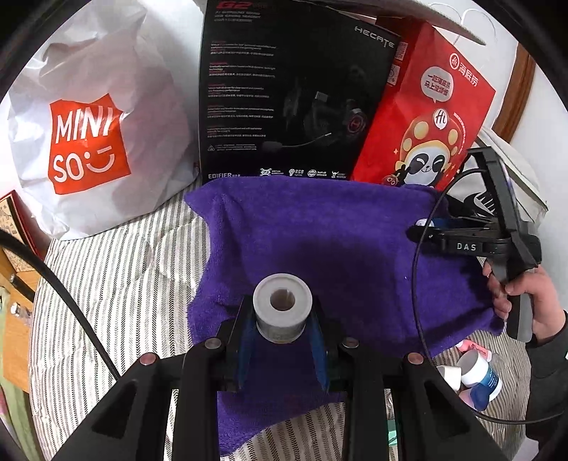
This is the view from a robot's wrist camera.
<question>From the camera's point of view, which is nearer: the spot at (x=196, y=182) or the spot at (x=448, y=233)?
a. the spot at (x=448, y=233)
b. the spot at (x=196, y=182)</question>
<answer>a</answer>
<question>Is the spot at (x=139, y=279) nearer the camera than the spot at (x=140, y=112), or is it the reverse?
a. the spot at (x=139, y=279)
b. the spot at (x=140, y=112)</question>
<answer>b</answer>
<question>What's the camera depth reading for the spot at (x=201, y=140)?
a. 9.7 cm
b. 20.7 cm</question>
<answer>b</answer>
<question>how far away is the spot at (x=246, y=67) from the camera in this shot
a. 31.2 cm
b. 15.4 cm
c. 63.0 cm</question>
<answer>b</answer>
<question>Distance of the spot at (x=252, y=323) from the lens?
a. 4.6 cm
b. 10.2 cm
c. 6.8 cm
d. 3.1 cm</question>
<answer>b</answer>
<question>distance the spot at (x=201, y=140) and the spot at (x=139, y=279)
a. 15.8 cm
b. 9.3 cm</question>
<answer>a</answer>
